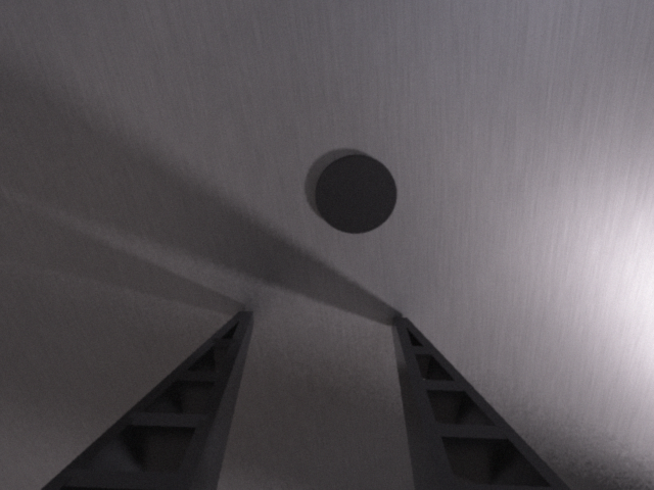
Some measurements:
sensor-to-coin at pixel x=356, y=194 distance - 11 cm
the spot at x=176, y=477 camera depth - 8 cm
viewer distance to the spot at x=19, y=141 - 11 cm
